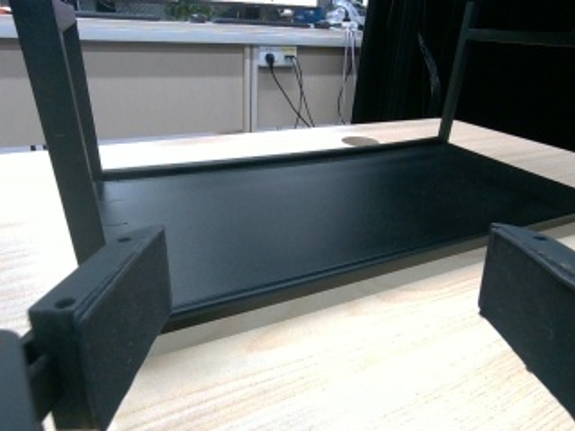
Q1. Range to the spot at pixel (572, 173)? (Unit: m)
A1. That's 0.564 m.

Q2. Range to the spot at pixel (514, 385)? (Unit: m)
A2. That's 0.228 m.

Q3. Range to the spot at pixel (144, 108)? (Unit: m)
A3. That's 1.443 m.

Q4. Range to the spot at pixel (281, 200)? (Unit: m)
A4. That's 0.400 m.

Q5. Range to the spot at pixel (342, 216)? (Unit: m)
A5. That's 0.380 m.

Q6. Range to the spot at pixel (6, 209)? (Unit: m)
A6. That's 0.365 m.

